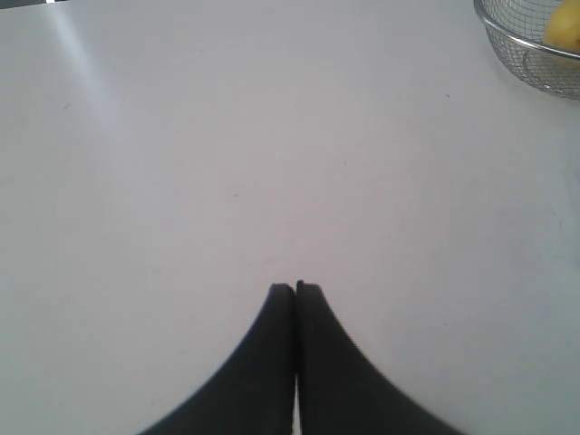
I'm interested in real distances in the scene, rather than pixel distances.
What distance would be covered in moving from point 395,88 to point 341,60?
7.9cm

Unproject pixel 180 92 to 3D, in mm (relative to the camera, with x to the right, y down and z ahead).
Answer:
(-108, -105, 449)

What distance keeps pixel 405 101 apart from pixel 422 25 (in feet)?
0.502

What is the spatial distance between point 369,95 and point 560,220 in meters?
0.192

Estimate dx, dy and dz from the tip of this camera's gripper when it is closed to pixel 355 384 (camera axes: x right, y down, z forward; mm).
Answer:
(9, -2, -48)

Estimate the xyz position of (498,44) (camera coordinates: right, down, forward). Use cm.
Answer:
(16.8, -12.2, 36.1)

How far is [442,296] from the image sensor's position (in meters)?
0.250

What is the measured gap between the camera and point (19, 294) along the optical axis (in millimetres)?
283

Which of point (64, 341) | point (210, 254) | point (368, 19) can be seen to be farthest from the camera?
point (368, 19)

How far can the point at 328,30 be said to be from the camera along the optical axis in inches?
20.32

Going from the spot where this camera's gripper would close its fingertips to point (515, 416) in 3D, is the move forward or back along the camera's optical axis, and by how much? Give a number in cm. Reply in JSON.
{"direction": "forward", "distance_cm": 8.2}

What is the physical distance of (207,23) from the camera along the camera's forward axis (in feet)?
1.874

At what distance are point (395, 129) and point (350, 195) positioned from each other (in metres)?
0.087

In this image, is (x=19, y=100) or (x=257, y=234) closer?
(x=257, y=234)

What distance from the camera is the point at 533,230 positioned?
0.907 feet

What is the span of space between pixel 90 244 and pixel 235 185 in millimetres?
108

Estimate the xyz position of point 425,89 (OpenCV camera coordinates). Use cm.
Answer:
(12.3, -9.7, 40.4)

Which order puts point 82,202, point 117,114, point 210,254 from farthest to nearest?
point 117,114
point 82,202
point 210,254

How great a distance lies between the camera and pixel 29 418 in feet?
0.738

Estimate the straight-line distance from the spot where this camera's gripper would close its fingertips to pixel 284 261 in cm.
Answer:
16.0

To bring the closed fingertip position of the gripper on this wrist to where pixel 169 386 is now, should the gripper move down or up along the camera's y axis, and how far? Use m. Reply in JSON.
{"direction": "down", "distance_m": 0.065}

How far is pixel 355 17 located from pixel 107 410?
47.5 centimetres

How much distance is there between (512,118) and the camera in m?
0.359

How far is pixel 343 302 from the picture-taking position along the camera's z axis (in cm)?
25.3

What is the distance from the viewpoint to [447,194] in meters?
0.306

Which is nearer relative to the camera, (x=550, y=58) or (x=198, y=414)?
(x=198, y=414)
